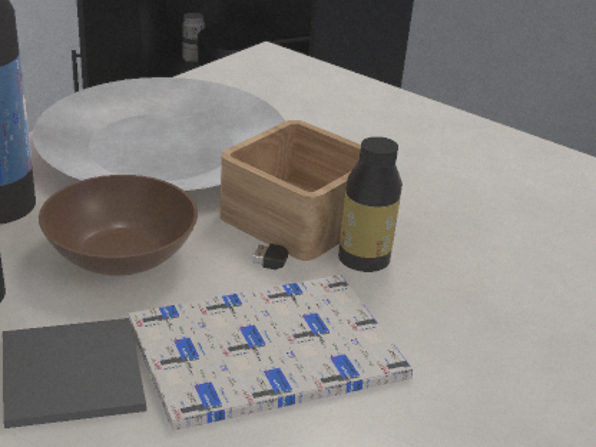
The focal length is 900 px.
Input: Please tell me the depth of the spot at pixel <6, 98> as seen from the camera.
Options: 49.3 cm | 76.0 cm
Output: 76.0 cm
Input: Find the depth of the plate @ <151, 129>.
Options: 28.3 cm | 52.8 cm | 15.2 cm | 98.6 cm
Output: 98.6 cm
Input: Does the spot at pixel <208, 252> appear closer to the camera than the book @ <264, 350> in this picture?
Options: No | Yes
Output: No
